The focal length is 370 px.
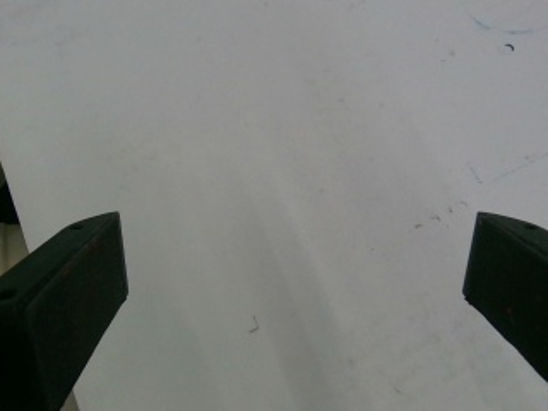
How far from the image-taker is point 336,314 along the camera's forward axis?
20.1 cm

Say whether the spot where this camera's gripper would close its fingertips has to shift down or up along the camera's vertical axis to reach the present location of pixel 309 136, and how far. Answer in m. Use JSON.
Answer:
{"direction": "up", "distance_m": 0.050}

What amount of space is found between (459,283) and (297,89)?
14.5 centimetres

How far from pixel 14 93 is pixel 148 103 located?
0.277ft

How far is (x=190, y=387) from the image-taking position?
191 mm

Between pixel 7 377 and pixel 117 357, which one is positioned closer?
pixel 7 377

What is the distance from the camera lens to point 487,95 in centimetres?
23.1

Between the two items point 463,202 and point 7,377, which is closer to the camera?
point 7,377

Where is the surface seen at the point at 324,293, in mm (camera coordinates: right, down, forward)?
(27, 48, 203)

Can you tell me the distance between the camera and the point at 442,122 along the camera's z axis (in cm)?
22.6

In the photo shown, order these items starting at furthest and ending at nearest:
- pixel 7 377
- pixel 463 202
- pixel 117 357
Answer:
pixel 463 202 → pixel 117 357 → pixel 7 377

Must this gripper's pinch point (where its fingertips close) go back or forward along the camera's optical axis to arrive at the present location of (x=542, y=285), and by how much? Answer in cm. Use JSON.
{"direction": "back", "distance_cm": 3.8}

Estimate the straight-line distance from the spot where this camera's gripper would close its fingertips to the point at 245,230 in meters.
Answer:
0.099

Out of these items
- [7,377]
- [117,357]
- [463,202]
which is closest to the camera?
[7,377]

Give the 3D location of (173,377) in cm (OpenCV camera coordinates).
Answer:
(-5.3, 9.0, 19.1)

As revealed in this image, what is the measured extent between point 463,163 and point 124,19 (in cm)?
22.8

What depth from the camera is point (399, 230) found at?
0.212m

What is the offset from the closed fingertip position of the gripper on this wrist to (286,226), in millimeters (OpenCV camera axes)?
(3, 4, 98)

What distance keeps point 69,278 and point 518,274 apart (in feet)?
0.300

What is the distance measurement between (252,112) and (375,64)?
8.3 cm

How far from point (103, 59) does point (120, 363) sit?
18.2 centimetres

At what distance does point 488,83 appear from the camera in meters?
0.232

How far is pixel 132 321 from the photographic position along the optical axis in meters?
0.197

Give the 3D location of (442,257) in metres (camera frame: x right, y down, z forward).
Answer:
(0.093, 0.029, 0.209)

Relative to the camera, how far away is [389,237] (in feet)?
0.691

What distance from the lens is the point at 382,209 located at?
0.702 feet
